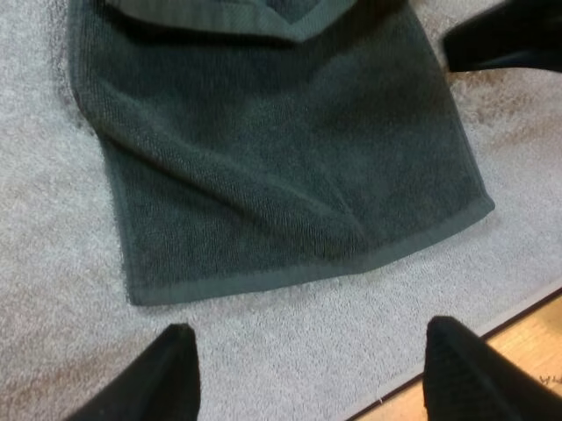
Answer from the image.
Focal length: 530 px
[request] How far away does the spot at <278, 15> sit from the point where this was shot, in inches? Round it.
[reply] 15 in.
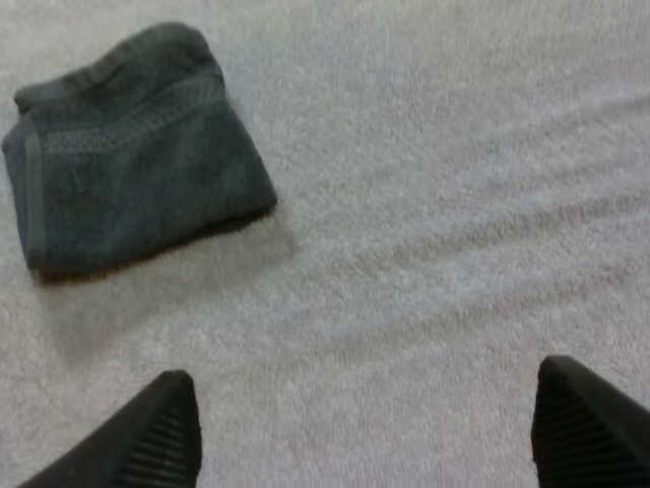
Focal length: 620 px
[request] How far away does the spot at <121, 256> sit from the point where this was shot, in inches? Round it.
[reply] 14 in.
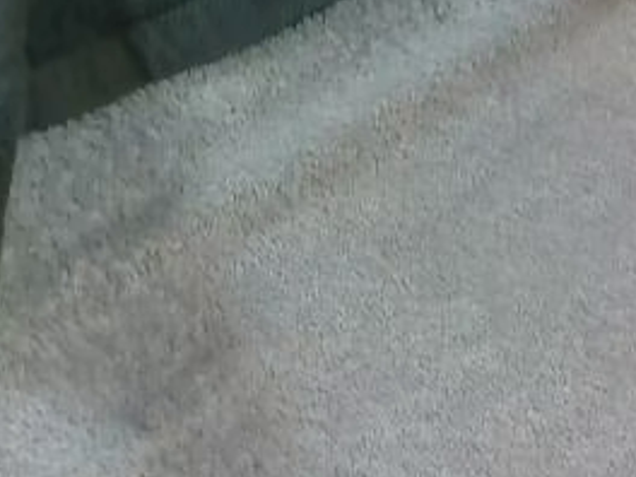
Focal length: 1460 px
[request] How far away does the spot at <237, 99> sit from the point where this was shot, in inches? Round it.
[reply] 17 in.
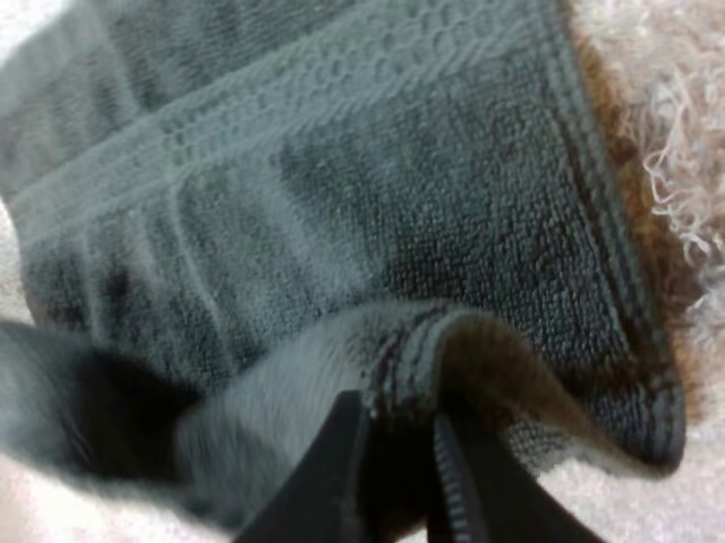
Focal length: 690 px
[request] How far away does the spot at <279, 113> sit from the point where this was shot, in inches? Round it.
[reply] 6 in.
